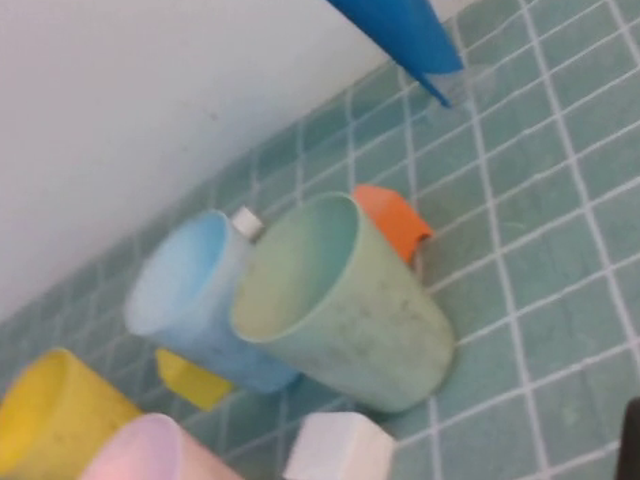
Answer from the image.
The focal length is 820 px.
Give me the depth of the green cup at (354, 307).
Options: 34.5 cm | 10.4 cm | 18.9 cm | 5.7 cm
34.5 cm
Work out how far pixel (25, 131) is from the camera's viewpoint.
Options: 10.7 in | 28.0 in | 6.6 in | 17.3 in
28.0 in
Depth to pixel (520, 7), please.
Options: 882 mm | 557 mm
557 mm
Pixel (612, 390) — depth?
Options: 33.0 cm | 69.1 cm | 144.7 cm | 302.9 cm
33.0 cm
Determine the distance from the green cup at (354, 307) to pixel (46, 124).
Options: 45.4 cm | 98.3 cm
45.4 cm
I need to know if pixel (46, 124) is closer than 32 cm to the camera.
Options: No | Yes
No
